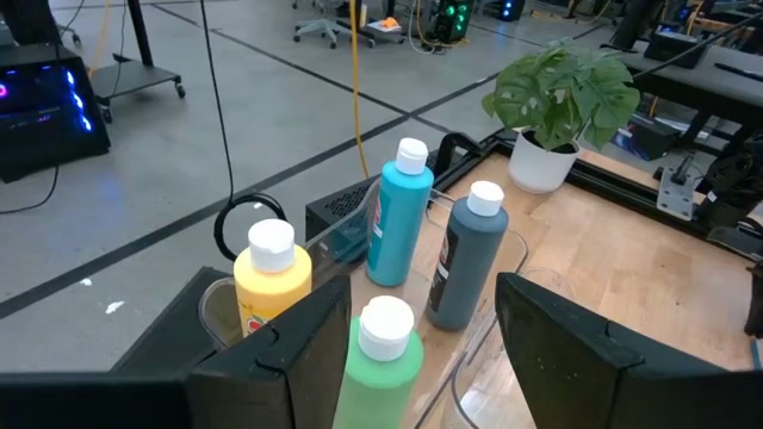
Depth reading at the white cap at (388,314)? 200mm
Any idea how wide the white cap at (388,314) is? 26mm
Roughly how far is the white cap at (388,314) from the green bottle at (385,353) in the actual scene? 20mm
